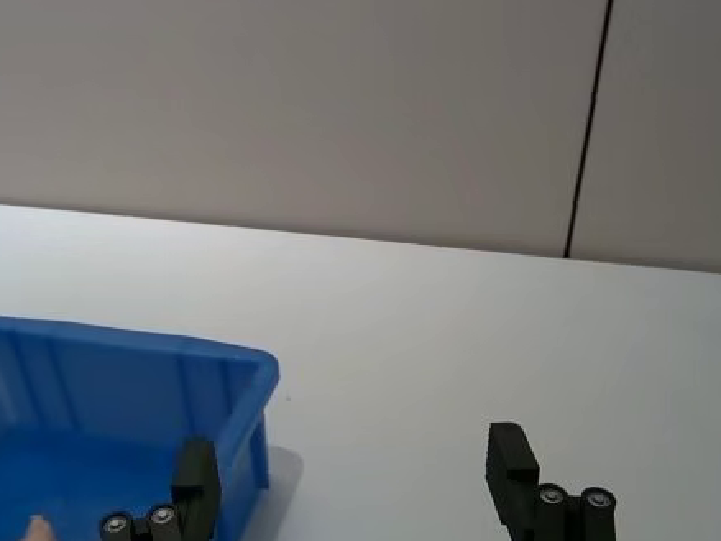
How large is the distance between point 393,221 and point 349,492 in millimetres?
286

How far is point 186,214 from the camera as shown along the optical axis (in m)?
0.603

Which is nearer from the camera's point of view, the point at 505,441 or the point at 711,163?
the point at 505,441

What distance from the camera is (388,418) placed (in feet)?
1.238

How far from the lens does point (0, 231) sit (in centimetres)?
57.7

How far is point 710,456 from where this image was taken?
352 millimetres

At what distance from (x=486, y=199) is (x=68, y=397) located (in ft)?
1.148

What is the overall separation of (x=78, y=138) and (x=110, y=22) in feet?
0.385

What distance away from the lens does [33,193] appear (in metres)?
0.625

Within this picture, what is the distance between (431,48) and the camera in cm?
48.6

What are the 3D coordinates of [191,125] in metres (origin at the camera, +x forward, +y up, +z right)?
(0.556, 0.125, -0.147)

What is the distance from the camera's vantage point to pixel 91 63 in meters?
0.542

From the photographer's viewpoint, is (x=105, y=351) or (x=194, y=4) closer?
(x=105, y=351)

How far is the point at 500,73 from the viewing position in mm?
484

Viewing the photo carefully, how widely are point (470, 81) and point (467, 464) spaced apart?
28.7cm

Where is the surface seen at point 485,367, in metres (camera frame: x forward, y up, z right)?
(0.418, -0.062, 0.080)

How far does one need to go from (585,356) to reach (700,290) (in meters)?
0.128

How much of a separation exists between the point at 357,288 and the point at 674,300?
231mm

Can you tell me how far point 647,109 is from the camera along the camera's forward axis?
0.475 metres

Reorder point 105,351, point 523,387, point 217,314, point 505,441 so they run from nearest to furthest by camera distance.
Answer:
point 505,441 < point 105,351 < point 523,387 < point 217,314

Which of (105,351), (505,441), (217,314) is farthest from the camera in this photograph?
(217,314)

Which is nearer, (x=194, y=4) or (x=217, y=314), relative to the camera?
(x=217, y=314)

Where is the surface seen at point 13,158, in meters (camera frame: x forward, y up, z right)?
(0.608, 0.108, -0.334)
